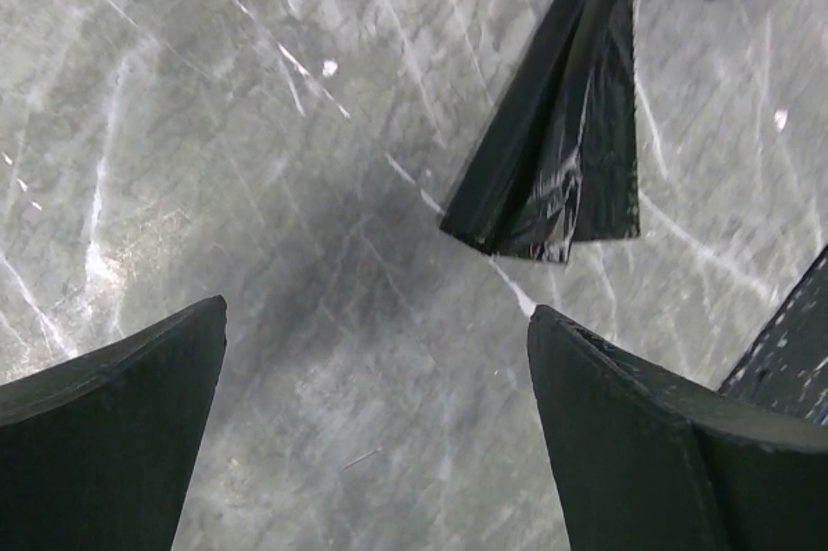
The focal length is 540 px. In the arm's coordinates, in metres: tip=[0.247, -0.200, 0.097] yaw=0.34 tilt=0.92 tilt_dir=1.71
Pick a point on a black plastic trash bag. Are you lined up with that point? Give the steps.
Black plastic trash bag: pixel (547, 183)
Going straight down, the gripper lands at: (333, 293)
Gap right in the picture ~ 0.085 m
Gap up in the picture ~ 0.047 m
Picture right, in the arm's axes = (cos(yaw), sin(yaw)) = (cos(0.34), sin(0.34)) = (0.943, 0.333)
Picture up, in the arm's axes = (-sin(yaw), cos(yaw)) = (-0.333, 0.943)
Move = gap right * picture right + gap up * picture up = 0.085 * (0.943, 0.333) + 0.047 * (-0.333, 0.943) = (0.065, 0.073) m
Target = tip + move = (0.247, -0.200) + (0.065, 0.073) = (0.312, -0.127) m
Length of the move = sqrt(0.065**2 + 0.073**2) = 0.098 m
Lined up (within 0.02 m)? 0.098 >= 0.02, so no
